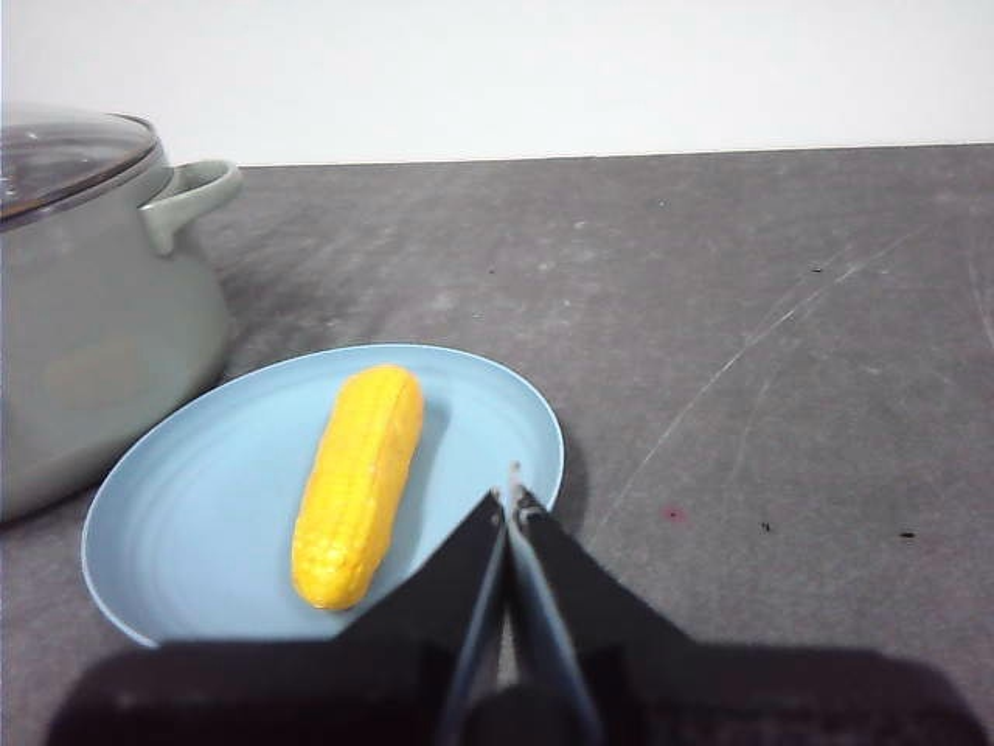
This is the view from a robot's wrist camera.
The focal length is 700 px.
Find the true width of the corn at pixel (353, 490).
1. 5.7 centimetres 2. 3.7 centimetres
2
